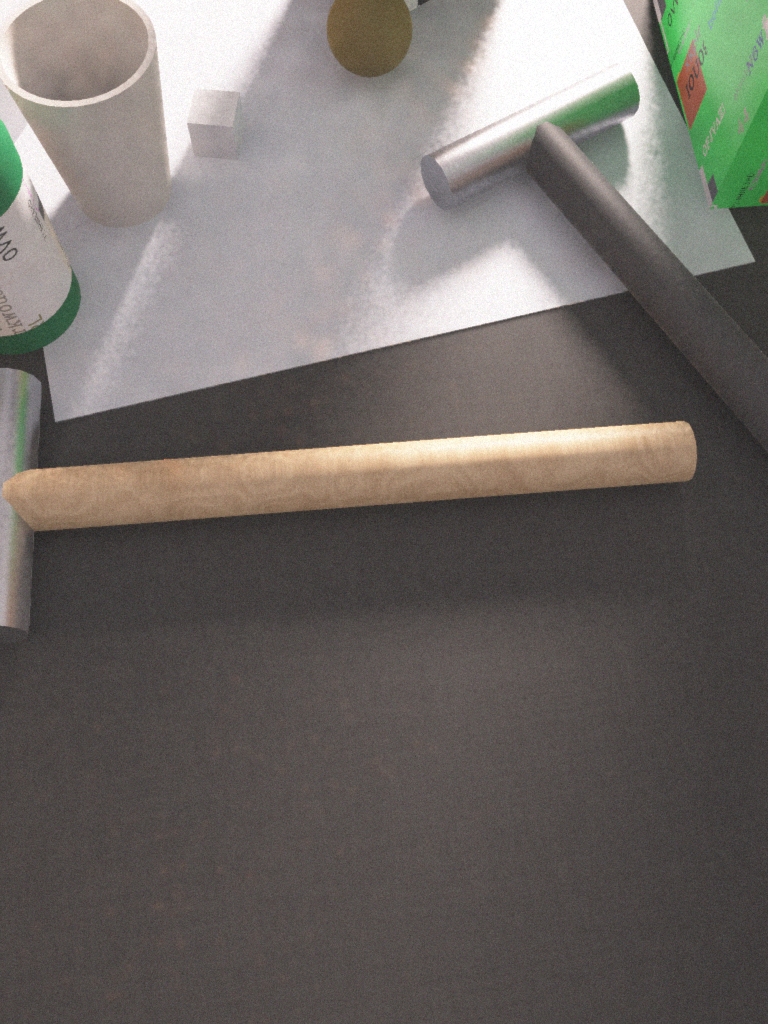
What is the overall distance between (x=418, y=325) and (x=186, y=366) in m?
0.11

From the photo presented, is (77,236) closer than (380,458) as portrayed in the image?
No

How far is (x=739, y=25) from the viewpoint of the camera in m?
0.42

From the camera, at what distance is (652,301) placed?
0.42 meters

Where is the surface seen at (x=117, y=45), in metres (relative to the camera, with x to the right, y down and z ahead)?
(-0.116, -0.203, 0.418)

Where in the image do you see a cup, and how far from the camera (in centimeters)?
(103, 129), 39.1 centimeters

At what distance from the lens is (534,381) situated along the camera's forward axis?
0.43 m

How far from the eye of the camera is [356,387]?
42.6cm

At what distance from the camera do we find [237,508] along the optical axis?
1.264ft

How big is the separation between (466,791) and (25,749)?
0.17m

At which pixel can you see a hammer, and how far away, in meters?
(607, 224), 0.432 meters

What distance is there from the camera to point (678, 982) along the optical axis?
0.34 meters

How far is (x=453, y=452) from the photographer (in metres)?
0.39

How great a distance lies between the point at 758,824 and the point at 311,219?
32.6 cm

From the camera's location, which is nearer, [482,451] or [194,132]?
[482,451]

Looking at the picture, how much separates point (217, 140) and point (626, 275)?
0.20m

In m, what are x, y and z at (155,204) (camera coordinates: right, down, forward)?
(-0.107, -0.144, 0.452)

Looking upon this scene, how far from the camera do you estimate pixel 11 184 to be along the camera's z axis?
1.176 ft
